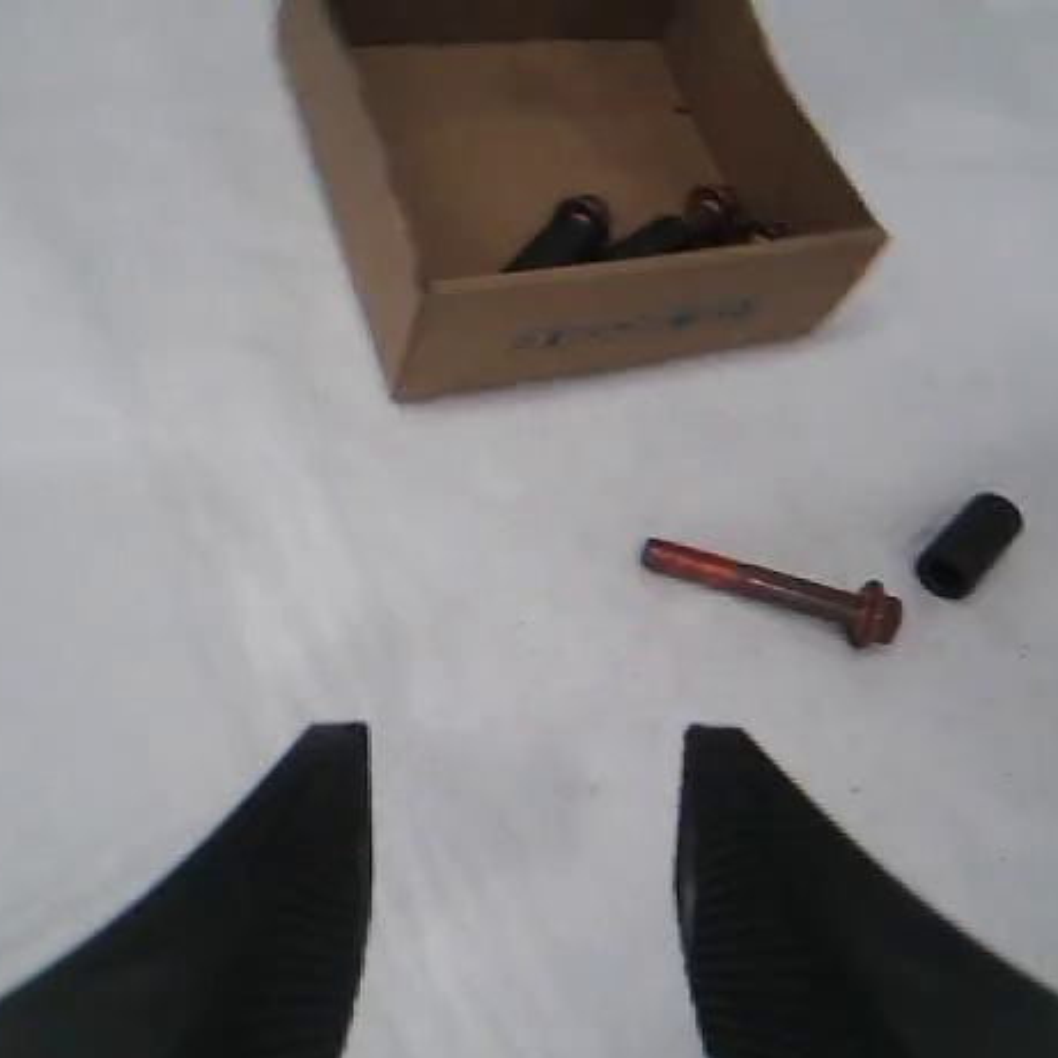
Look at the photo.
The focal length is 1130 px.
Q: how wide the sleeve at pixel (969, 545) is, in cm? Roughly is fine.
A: 2 cm
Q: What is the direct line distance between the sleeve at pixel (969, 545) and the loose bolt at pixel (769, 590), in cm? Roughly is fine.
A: 6 cm
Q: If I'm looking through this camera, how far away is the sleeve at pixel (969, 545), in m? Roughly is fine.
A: 0.33 m
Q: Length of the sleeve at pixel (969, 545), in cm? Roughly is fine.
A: 4 cm
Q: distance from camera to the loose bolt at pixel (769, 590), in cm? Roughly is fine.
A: 32 cm
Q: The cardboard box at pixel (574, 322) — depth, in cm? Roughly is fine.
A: 32 cm
